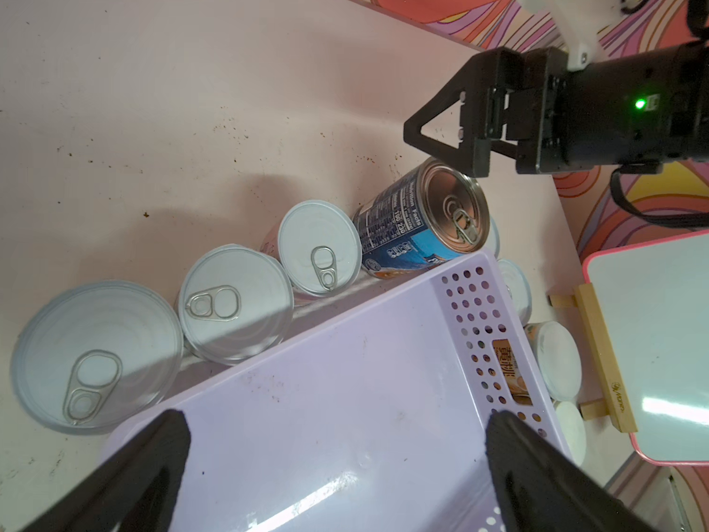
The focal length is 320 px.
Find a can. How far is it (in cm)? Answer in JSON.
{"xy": [424, 222], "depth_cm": 25.2}
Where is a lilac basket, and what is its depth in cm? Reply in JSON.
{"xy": [339, 430], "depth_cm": 28.4}
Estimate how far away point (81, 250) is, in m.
0.224
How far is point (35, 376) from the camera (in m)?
0.156
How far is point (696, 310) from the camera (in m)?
0.421
